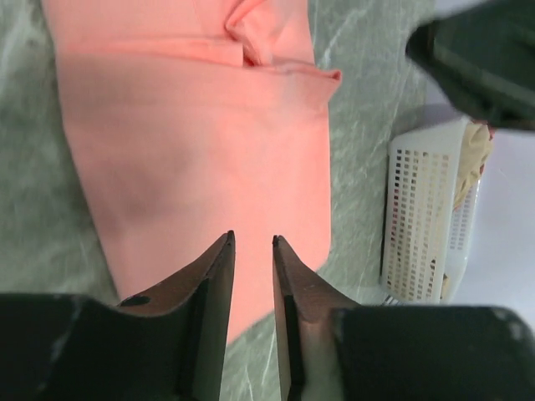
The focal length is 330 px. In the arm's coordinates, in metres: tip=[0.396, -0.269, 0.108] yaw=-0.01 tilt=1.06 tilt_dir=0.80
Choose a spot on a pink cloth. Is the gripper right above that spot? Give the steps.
Pink cloth: pixel (194, 99)
Going straight down, the gripper lands at: (159, 215)
Offset right in the image ≈ 0.026 m
Offset up in the image ≈ 0.069 m
Image right, in the arm's axes = (cos(yaw), sin(yaw)) = (cos(-0.01), sin(-0.01)) = (1.000, -0.010)
Image up, in the arm's axes = (-sin(yaw), cos(yaw)) = (0.010, 1.000)
Move = offset right · image right + offset up · image up = 0.026 · (1.000, -0.010) + 0.069 · (0.010, 1.000) = (0.027, 0.069) m
New position = tip + move = (0.396, -0.269) + (0.027, 0.069) = (0.423, -0.200) m
Length of the move = √(0.027² + 0.069²) = 0.074 m
Lined up (within 0.02 m)? 0.074 ≥ 0.02, so no
